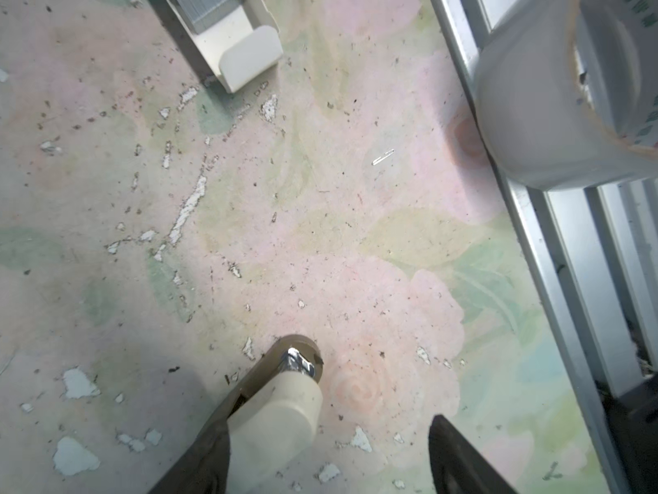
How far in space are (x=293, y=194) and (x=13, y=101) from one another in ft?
0.395

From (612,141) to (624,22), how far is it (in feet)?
0.294

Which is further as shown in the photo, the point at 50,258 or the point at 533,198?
the point at 533,198

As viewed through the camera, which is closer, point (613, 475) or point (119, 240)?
point (119, 240)

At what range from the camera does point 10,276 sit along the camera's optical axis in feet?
0.399

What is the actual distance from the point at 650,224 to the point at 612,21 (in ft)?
0.326

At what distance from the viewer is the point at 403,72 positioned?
138mm

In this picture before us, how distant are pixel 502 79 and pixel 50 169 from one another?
0.653 feet

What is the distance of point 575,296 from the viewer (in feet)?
0.509

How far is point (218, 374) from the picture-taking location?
0.439ft

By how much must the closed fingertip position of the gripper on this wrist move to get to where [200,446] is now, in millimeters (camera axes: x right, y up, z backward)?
(-36, 4, 14)

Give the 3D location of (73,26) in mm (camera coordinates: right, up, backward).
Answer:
(-106, 85, -121)

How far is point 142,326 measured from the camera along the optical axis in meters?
0.129

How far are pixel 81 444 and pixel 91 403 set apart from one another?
0.021 meters

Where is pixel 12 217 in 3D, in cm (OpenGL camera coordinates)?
(-13.8, 1.2, -12.1)

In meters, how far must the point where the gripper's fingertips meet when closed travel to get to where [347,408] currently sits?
0.058

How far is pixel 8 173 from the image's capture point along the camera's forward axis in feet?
0.395

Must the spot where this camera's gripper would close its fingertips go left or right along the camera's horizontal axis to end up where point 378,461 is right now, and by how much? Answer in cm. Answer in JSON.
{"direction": "right", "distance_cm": 2.9}

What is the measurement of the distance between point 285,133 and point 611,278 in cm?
19.3

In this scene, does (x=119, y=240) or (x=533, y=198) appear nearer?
(x=119, y=240)

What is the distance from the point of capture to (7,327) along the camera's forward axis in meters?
0.122

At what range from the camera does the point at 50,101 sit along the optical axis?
121 mm

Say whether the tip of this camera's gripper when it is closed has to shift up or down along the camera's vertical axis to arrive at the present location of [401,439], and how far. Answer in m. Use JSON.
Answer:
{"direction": "down", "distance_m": 0.042}

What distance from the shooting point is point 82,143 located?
0.123 m

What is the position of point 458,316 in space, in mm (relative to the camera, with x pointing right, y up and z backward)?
(70, -36, -148)
